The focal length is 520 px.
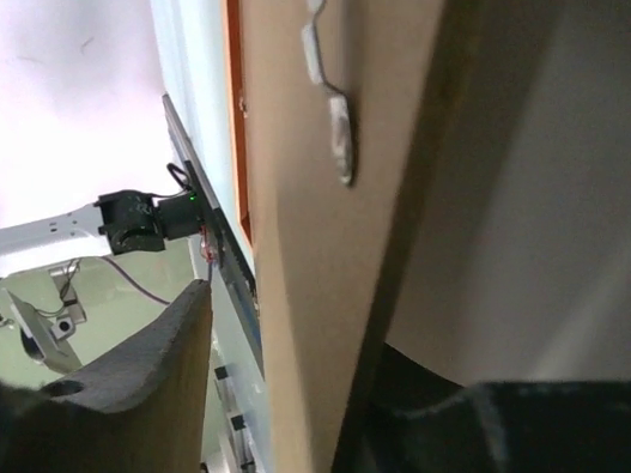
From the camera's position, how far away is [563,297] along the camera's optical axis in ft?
0.50

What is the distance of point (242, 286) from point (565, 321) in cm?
51.6

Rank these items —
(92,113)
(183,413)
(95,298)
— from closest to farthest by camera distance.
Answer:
1. (183,413)
2. (92,113)
3. (95,298)

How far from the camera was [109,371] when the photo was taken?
78mm

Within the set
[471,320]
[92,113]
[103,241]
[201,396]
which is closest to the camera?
[201,396]

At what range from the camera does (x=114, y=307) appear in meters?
1.22

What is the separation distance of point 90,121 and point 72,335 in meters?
0.57

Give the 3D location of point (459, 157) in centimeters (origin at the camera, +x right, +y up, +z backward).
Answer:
(4.7, 2.7, -17.8)

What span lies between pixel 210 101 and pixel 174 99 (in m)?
0.32

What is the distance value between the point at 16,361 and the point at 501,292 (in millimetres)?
1305

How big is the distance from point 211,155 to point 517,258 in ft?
1.73

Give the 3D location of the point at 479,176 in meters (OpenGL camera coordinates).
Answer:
(0.052, 0.019, -0.172)

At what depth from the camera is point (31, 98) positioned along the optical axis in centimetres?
85.3

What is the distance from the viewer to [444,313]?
21.6 centimetres

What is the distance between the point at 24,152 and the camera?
0.90 metres

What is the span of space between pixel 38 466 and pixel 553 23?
0.14 m

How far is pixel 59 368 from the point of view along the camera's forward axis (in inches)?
40.35

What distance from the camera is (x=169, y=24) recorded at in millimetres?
669

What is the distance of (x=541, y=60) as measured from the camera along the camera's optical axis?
0.14 meters

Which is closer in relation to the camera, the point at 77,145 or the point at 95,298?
the point at 77,145

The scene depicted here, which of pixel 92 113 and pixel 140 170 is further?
pixel 140 170

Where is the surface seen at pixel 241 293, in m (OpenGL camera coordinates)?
(-0.098, -0.074, -0.654)

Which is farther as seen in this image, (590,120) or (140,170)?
(140,170)
